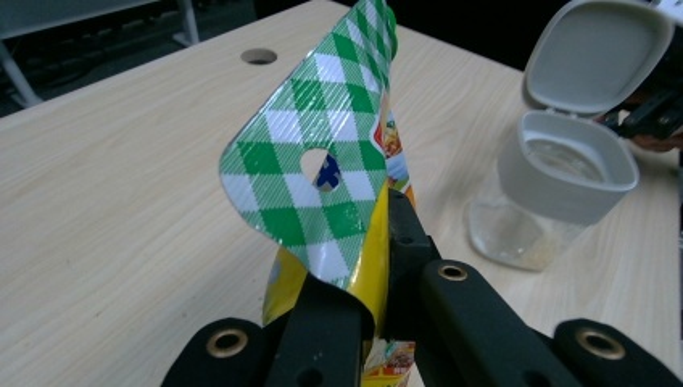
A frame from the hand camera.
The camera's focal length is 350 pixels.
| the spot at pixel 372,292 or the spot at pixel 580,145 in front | The spot at pixel 372,292. |
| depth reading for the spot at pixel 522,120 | 251 millimeters. |
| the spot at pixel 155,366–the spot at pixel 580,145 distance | 331 millimeters. |
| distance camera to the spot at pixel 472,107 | 449 millimeters. |
